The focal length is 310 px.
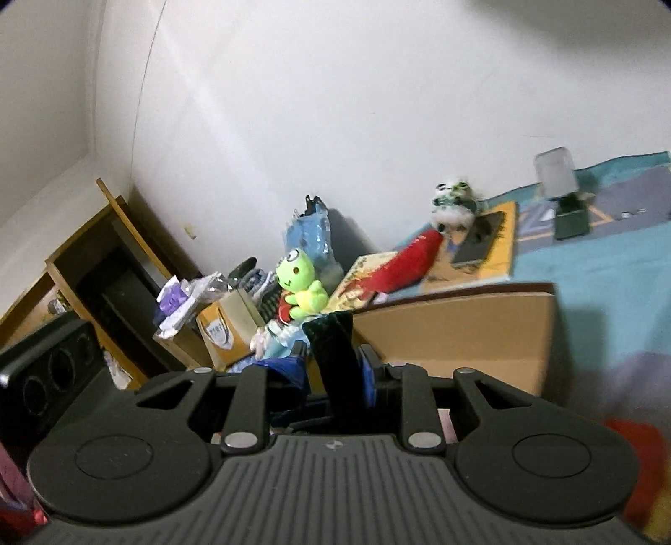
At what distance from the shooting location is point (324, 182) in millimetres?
841

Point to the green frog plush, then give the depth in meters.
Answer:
(300, 285), 0.782 meters

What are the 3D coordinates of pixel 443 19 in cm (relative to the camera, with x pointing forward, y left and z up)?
(39.3, -19.0, 45.6)

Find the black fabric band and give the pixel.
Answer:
[336, 356]

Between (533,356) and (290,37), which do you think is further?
(290,37)

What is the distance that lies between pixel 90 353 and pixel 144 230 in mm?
2439

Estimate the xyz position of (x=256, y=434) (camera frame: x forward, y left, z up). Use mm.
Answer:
(61, 18, -35)

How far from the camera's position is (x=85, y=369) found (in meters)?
0.123

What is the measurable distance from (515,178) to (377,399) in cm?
60.7

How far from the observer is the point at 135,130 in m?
1.212

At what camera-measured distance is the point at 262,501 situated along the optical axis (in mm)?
42

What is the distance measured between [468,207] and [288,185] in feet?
1.804

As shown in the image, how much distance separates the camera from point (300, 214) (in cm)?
97.5

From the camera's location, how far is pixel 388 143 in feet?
2.156

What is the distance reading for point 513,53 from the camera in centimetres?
36.8

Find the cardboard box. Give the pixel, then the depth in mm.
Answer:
[461,323], 335 mm

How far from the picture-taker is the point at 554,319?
203mm

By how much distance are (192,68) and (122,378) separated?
2187mm

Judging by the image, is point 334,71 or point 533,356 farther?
point 334,71

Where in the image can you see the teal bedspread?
(608, 273)

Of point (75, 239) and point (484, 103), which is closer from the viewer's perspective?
point (484, 103)
